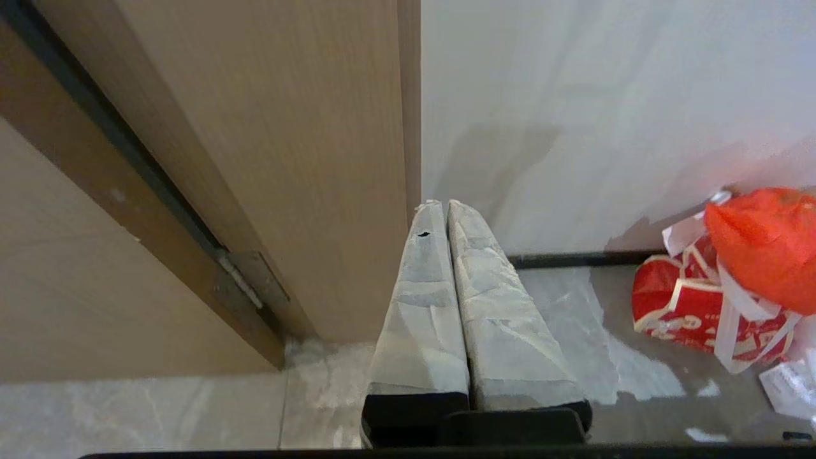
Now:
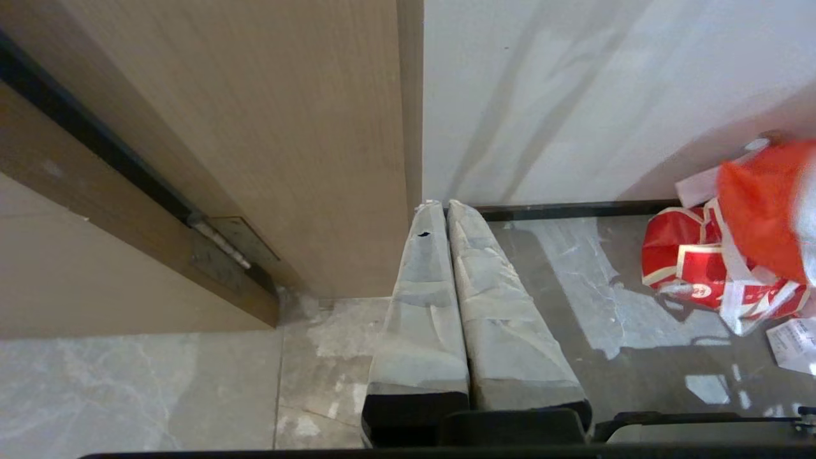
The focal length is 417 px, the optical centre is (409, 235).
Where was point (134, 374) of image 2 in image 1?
[138, 418]
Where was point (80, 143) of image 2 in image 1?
[139, 177]
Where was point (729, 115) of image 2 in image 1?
[692, 169]
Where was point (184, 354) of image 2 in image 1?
[190, 398]
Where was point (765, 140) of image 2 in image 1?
[727, 192]
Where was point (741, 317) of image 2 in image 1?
[734, 357]
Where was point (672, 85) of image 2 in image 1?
[637, 142]
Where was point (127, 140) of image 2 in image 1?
[176, 177]
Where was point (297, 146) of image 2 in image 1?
[317, 182]
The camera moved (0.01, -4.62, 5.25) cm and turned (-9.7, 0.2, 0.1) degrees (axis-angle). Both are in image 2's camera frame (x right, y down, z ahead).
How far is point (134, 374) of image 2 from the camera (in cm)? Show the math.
Same point in image 1: (138, 418)
Lens distortion: small
With the camera's turn undone = (138, 418) rotated by (9.7, -0.2, -0.1) degrees = (152, 340)
Parallax in y = 340 − 374 = -34 px
Pixels from centre = 340 − 235 = 105 px
Depth = (focal length × move down − pixels from centre × move ahead) / parallax = (417 × (-4.62) − 105 × 5.25) / (-34) = (-1926.54 − 551.25) / (-34) = -2477.79 / (-34) = 72.9 cm
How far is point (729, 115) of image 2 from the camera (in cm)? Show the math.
Same point in image 1: (692, 169)
Lens distortion: small
With the camera's turn undone = (692, 169) rotated by (9.7, -0.2, -0.1) degrees = (702, 94)
Parallax in x = 702 − 729 = -27 px
Pixels from centre = 702 − 409 = 293 px
Depth = (focal length × move right − pixels from centre × move ahead) / parallax = (417 × 0.01 − 293 × 5.25) / (-27) = (4.17 − 1538.25) / (-27) = -1534.08 / (-27) = 56.8 cm
